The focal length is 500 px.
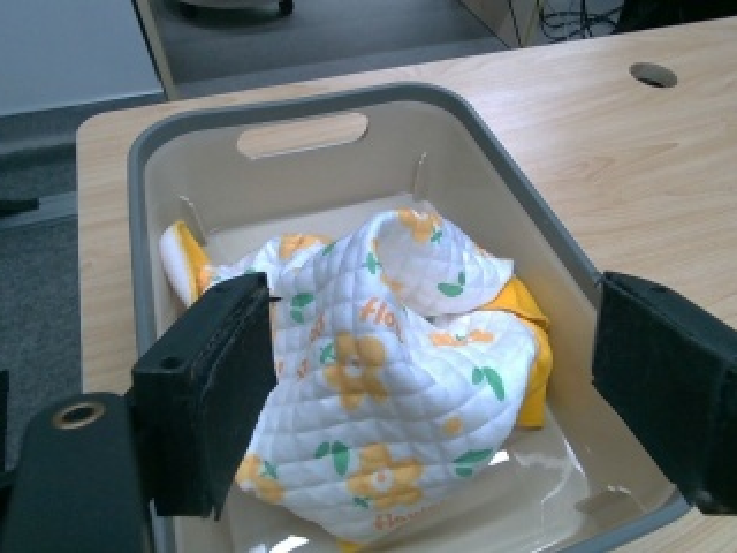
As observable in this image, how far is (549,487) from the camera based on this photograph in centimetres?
24.6

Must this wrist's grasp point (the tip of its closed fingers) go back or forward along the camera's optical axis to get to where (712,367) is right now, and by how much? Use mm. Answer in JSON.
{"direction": "back", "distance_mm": 44}

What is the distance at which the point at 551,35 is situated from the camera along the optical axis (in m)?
1.61

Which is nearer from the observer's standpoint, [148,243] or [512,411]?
[512,411]

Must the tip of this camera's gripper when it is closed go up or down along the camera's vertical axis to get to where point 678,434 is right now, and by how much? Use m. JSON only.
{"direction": "down", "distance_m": 0.017}

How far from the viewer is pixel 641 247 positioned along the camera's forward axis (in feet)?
1.16

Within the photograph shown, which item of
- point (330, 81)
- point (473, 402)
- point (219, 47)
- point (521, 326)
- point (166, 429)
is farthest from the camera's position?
point (219, 47)

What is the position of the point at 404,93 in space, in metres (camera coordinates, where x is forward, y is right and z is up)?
(0.316, 0.023, 0.116)

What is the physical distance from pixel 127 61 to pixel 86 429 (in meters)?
1.46

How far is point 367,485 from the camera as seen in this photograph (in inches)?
7.47

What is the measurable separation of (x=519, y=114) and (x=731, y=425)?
430 millimetres

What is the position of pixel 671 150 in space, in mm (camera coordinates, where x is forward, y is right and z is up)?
(427, 265, 110)

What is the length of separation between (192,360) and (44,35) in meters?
1.43

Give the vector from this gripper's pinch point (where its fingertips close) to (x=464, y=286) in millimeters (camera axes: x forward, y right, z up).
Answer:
(120, 32, 3)

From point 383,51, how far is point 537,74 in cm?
123.6

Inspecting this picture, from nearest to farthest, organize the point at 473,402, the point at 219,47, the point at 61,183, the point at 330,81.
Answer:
the point at 473,402 → the point at 330,81 → the point at 61,183 → the point at 219,47

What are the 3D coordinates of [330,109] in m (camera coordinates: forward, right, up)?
(0.305, -0.023, 0.102)

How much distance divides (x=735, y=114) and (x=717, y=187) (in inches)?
4.97

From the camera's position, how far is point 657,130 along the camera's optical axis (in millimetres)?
445

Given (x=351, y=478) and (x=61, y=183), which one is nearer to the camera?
(x=351, y=478)

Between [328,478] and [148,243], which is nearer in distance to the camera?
[328,478]

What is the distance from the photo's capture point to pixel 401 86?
312 millimetres

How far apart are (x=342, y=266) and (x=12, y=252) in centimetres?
115.9

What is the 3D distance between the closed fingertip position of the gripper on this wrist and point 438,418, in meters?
0.07

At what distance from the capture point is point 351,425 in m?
0.19

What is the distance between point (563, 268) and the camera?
239 mm

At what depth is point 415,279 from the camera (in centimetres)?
22.6
